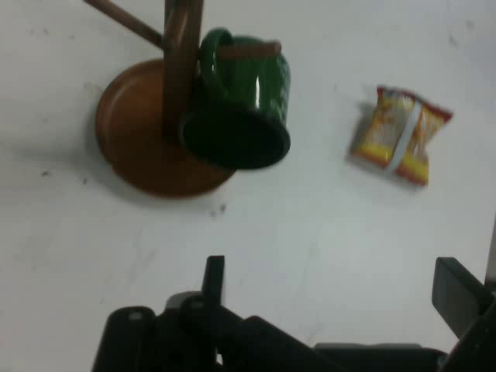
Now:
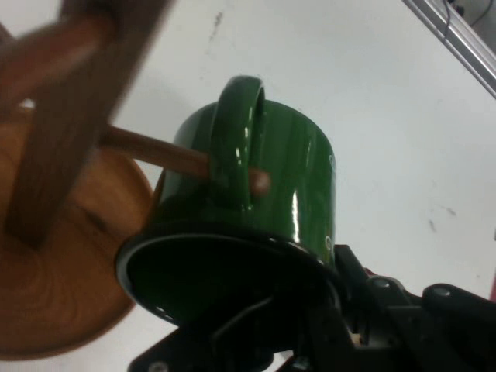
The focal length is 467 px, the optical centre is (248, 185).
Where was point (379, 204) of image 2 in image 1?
[401, 42]
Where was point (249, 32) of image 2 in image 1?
out of view
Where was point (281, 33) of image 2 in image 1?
out of view
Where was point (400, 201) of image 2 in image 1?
[420, 34]
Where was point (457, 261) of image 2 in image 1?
[481, 64]
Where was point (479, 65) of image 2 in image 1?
out of view
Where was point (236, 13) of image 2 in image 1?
out of view
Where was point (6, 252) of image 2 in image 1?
[168, 145]
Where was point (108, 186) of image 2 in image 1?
hidden
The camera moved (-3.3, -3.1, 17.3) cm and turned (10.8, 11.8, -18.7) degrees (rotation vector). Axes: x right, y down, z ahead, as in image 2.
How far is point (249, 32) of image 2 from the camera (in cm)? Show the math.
In image 1: out of view, so can't triangulate
Depth ≈ 44.9 cm
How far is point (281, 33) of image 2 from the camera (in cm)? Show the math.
In image 1: out of view, so can't triangulate
Depth ≈ 47.3 cm
